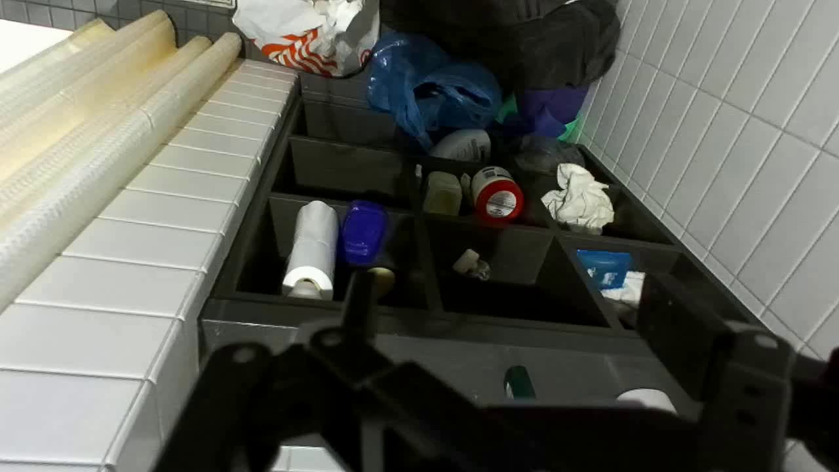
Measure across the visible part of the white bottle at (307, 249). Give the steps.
Real size ≈ 6.1 cm
Opposite edges: (292, 248), (336, 251)
Size in the image = √((336 − 292)² + (251 − 248)²) = 44 px
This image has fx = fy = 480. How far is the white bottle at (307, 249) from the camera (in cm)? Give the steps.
Distance from the camera = focal length × real size ÷ size in the image = 480 × 6.1 ÷ 44 = 66.5 cm
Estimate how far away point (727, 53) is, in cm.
87.1
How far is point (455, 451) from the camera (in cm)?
7.4
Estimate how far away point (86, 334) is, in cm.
41.7
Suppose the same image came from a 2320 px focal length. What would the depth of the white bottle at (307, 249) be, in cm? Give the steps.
Distance from the camera = focal length × real size ÷ size in the image = 2320 × 6.1 ÷ 44 = 321.6 cm
